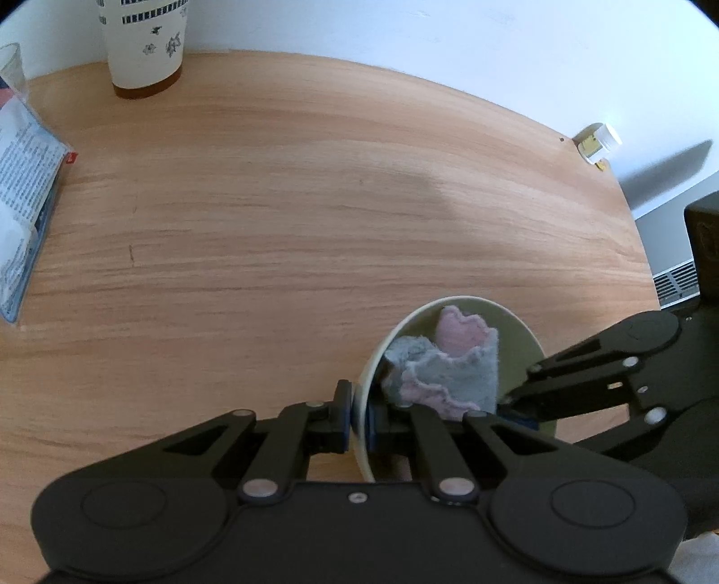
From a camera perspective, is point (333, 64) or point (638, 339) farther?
point (333, 64)

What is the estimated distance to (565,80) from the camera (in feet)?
0.930

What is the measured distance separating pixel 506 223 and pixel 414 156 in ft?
0.344

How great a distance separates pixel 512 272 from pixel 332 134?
193mm

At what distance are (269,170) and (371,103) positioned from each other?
125 millimetres

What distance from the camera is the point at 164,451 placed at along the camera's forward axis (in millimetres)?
63

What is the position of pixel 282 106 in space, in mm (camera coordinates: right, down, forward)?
(-67, -165, 234)

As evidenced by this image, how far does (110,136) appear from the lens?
0.589 feet

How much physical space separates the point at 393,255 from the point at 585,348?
14.3 cm

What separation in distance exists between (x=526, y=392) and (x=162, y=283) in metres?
0.214

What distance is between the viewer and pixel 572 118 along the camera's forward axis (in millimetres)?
351

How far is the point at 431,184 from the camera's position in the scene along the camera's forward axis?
0.262 meters

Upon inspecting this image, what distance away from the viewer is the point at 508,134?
32.7 centimetres

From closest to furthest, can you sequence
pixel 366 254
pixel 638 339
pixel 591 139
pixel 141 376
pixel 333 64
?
1. pixel 638 339
2. pixel 141 376
3. pixel 366 254
4. pixel 333 64
5. pixel 591 139

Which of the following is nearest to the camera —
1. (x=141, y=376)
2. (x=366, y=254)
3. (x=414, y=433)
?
(x=414, y=433)

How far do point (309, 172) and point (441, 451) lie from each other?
8.38 inches

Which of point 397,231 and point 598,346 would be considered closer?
point 598,346

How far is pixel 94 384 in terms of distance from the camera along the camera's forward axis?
0.149 metres

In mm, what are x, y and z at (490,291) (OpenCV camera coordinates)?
(103, -11, 257)

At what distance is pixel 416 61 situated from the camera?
282mm

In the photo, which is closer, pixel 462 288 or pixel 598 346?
pixel 598 346

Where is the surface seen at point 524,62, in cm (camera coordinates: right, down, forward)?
(18.3, -27.7, 26.9)

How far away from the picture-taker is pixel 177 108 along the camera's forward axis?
203 millimetres
